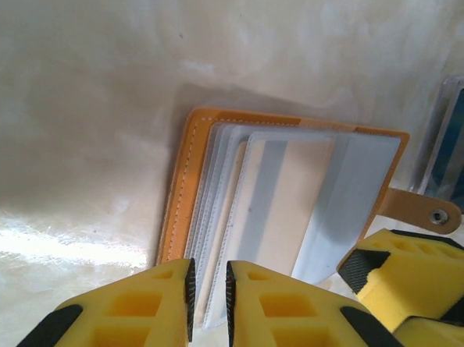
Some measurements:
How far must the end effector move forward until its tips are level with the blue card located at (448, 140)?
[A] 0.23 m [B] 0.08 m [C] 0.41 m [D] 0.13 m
D
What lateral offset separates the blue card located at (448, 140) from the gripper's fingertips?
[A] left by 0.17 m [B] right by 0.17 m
B
